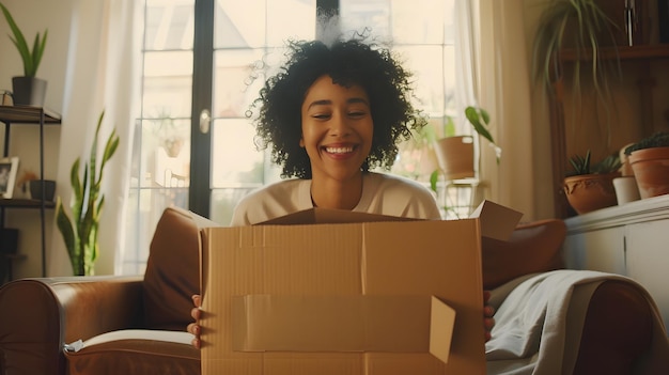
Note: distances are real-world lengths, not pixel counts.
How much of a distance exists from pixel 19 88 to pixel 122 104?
0.50m

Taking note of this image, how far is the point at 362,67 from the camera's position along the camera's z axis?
164 cm

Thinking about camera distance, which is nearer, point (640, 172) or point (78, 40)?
point (640, 172)

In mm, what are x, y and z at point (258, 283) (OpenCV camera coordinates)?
(-108, 135, 848)

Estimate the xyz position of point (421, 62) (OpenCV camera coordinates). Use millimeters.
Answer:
(470, -675, 3252)

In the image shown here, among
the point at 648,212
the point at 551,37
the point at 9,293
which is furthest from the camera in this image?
the point at 551,37

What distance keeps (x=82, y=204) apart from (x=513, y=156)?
2.14 metres

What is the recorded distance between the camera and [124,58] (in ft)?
10.6

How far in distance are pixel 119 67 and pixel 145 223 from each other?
0.85 metres

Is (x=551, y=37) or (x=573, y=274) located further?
(x=551, y=37)

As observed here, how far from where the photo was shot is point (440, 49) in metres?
3.26

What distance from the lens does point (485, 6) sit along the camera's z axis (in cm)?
309

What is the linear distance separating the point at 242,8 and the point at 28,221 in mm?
1672

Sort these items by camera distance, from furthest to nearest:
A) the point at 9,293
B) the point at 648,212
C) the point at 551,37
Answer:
the point at 551,37 → the point at 648,212 → the point at 9,293

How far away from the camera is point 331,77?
1563 millimetres

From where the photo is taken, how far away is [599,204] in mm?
2322

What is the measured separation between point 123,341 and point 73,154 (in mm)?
2082

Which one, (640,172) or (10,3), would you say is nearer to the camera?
(640,172)

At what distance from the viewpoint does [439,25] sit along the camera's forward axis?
328 centimetres

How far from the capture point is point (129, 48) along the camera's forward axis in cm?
324

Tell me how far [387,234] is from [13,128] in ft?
10.3

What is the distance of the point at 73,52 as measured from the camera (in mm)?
3328

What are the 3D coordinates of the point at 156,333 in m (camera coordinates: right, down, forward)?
(-0.45, 0.37, 1.53)
